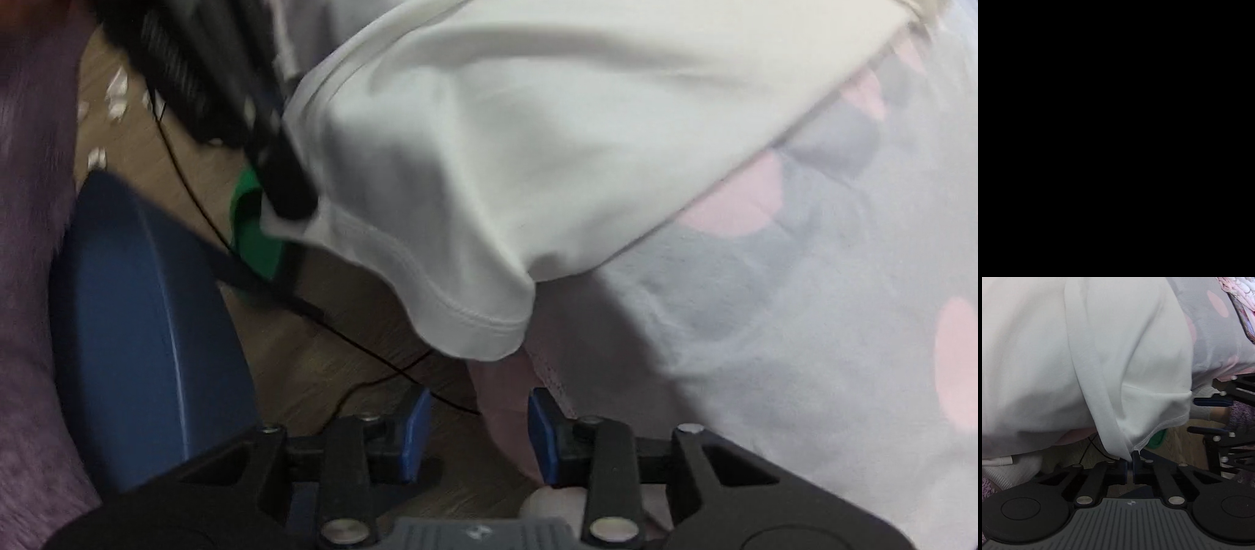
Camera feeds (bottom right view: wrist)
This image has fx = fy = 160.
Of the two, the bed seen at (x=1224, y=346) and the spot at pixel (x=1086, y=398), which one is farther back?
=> The bed seen at (x=1224, y=346)
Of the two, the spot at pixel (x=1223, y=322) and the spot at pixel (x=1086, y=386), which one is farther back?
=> The spot at pixel (x=1223, y=322)
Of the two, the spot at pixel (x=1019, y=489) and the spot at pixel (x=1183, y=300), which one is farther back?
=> The spot at pixel (x=1183, y=300)
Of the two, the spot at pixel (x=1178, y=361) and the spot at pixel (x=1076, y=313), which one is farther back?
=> The spot at pixel (x=1178, y=361)
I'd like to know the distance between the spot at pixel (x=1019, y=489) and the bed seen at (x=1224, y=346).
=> 30.5 centimeters
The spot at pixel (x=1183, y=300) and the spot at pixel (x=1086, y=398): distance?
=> 20.1 centimeters
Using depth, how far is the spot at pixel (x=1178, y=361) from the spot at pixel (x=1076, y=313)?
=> 10.2 centimeters
